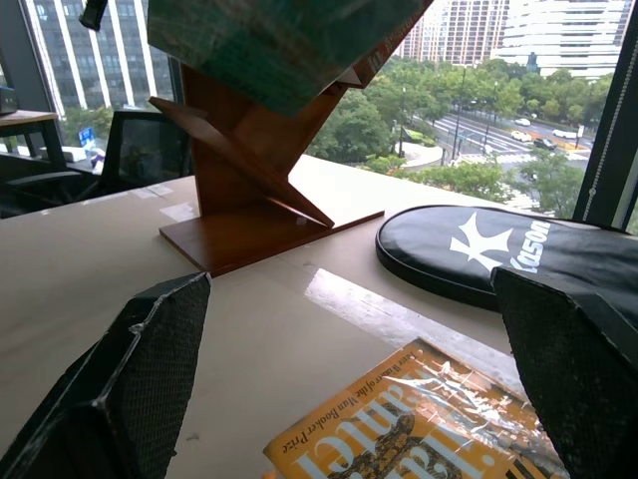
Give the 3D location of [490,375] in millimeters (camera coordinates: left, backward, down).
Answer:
(-119, -262, 91)

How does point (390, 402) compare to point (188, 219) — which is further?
point (188, 219)

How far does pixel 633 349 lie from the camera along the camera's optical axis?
0.204 feet

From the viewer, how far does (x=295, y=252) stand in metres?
0.459

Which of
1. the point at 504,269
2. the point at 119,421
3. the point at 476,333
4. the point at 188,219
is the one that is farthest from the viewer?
the point at 188,219

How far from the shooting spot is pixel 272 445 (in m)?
0.221

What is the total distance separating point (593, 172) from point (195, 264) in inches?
20.43

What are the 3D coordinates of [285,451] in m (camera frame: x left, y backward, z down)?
(0.016, -0.216, 0.118)

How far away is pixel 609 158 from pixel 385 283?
14.05 inches

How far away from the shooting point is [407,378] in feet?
0.846

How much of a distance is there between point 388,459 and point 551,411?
15.3 centimetres

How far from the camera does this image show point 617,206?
49.0 centimetres

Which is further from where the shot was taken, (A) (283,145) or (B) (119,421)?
(A) (283,145)

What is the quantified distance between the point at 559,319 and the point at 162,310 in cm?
7.7

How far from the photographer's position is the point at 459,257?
400 mm

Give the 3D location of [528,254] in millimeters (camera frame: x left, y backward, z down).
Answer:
(-222, -403, 16)

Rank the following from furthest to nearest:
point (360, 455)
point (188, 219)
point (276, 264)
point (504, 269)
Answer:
point (188, 219), point (276, 264), point (360, 455), point (504, 269)

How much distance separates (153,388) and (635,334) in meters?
0.084

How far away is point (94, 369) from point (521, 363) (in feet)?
0.285

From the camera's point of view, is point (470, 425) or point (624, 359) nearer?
point (624, 359)

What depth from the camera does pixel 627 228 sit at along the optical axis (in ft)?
1.745

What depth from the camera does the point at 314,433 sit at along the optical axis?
0.737 feet

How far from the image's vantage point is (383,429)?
223 mm
